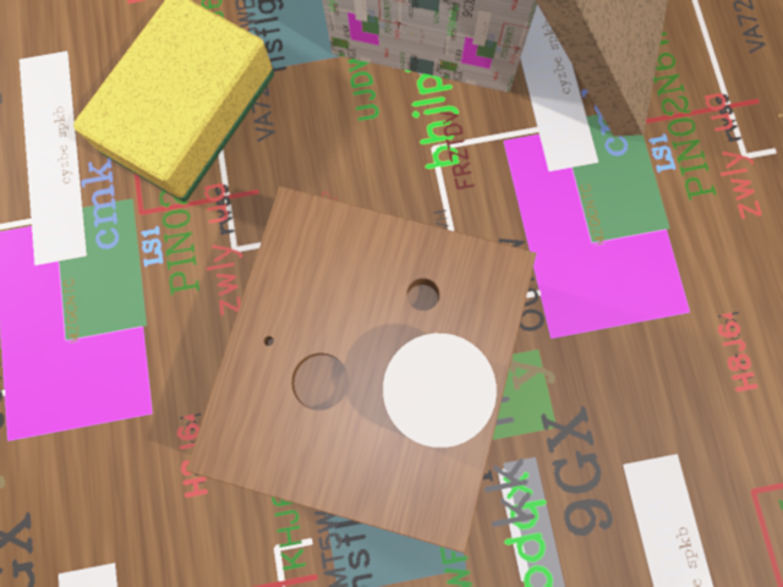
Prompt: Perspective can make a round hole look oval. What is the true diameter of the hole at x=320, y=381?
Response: 2.6 centimetres.

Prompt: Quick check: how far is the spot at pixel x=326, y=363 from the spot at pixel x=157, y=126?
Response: 15.6 centimetres.

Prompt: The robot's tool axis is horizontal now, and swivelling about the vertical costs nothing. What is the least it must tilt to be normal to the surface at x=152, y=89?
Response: 90 deg.

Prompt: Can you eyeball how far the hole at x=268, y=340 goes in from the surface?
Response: 0.9 centimetres.

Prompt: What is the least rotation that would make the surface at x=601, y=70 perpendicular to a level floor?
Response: 0 deg.

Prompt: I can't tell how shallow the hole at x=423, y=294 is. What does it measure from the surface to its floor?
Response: 1.5 centimetres.

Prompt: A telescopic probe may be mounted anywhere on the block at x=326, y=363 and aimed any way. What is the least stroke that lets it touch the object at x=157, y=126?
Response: 5.9 centimetres.

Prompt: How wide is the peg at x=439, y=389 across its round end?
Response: 4.6 centimetres.

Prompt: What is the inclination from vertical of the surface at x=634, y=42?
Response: 33 deg.

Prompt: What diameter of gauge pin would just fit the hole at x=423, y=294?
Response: 1.6 centimetres.

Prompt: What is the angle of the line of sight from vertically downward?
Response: 12 deg.

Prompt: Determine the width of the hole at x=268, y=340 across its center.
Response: 0.5 centimetres.

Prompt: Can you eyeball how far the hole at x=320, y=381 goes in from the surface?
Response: 0.8 centimetres.

